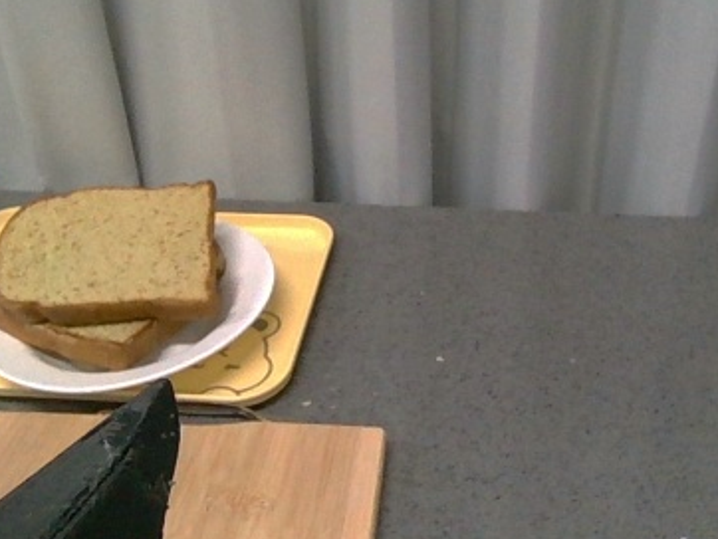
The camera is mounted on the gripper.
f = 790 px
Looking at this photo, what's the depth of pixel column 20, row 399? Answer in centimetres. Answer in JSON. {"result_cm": 53.9}
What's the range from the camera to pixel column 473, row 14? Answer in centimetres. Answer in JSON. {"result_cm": 65.0}
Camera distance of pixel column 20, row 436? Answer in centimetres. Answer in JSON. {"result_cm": 49.1}
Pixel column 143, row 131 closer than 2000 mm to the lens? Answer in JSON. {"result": true}
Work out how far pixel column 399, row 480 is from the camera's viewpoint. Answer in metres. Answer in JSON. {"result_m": 0.460}
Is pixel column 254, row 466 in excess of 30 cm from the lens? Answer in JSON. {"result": true}
